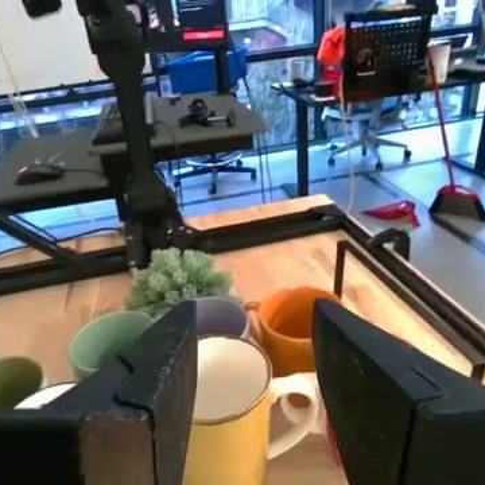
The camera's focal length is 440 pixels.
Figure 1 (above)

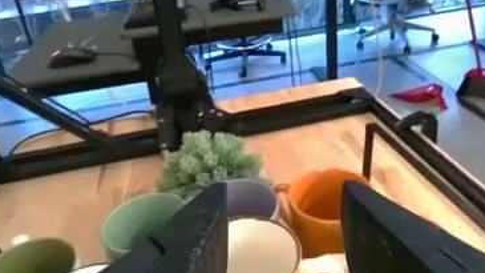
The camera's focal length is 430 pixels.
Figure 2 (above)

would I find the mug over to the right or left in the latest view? left
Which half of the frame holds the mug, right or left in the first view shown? left
